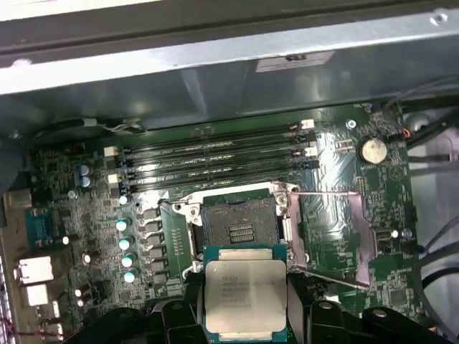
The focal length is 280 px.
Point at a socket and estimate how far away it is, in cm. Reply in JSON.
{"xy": [240, 230], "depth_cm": 22.8}
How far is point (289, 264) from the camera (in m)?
0.22
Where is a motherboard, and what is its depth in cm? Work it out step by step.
Pixel: (93, 215)
Edges: (27, 226), (414, 209)
Span in pixels = √((414 − 27)² + (226 − 209)²) = 387 px
Actual span ≈ 30.7 cm
Distance = focal length × actual span / span in pixels = 280 × 30.7 / 387 = 22.2 cm
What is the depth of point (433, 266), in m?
0.25
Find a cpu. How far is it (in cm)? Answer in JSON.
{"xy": [244, 297], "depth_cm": 14.4}
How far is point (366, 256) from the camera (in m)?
0.23
